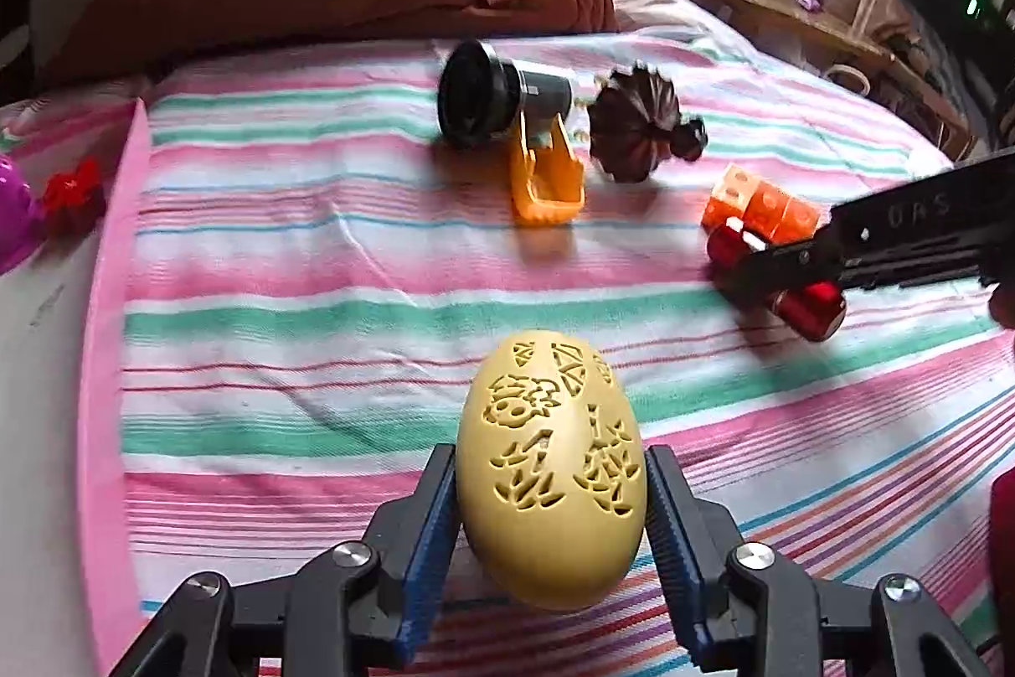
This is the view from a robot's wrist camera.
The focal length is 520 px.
Is the breadth of the yellow carved egg smaller than 0.025 meters? no
What depth does the camera see the pink-edged tray at (111, 270) at, in m? Just the number. 0.127
At which pixel can you see a striped bed sheet, and how far away, in m? (295, 254), 0.180 meters
